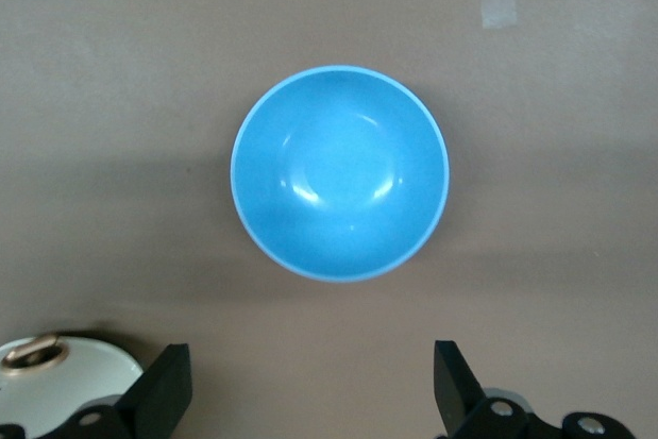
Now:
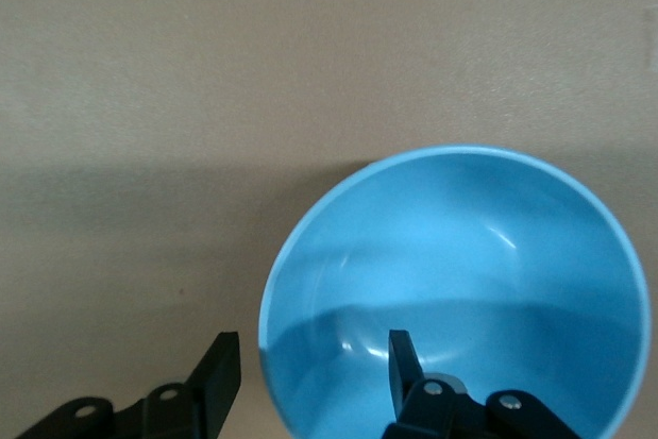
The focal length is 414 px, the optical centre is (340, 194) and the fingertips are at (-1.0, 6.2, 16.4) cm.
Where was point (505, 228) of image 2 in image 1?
[373, 116]
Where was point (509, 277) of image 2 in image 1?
[378, 149]
